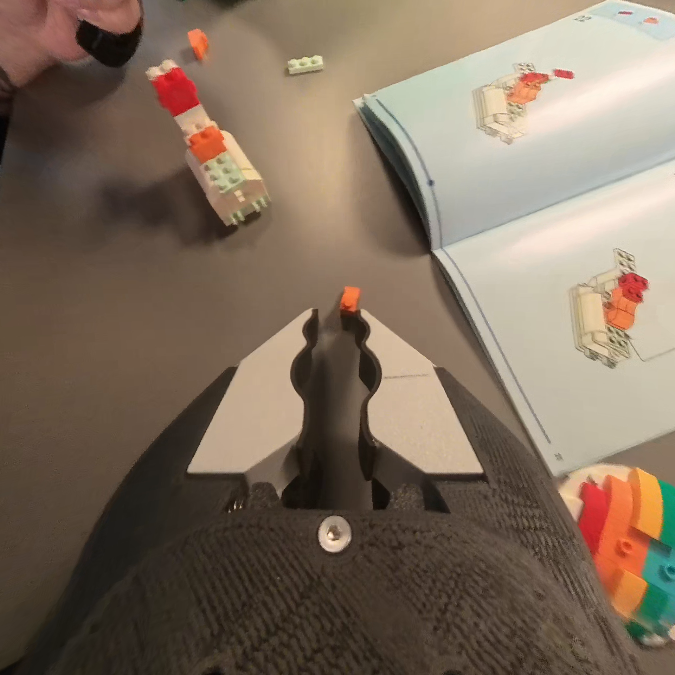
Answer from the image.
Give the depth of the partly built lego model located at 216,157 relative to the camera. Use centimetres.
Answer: ~16.0 centimetres
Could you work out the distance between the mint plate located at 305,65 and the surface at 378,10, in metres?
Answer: ~0.076 metres
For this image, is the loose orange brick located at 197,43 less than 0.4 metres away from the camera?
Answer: yes
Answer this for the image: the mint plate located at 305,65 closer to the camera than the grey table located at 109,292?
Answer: no
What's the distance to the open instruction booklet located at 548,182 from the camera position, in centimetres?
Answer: ~15.4 centimetres
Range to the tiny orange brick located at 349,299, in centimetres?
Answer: ~14.9 centimetres
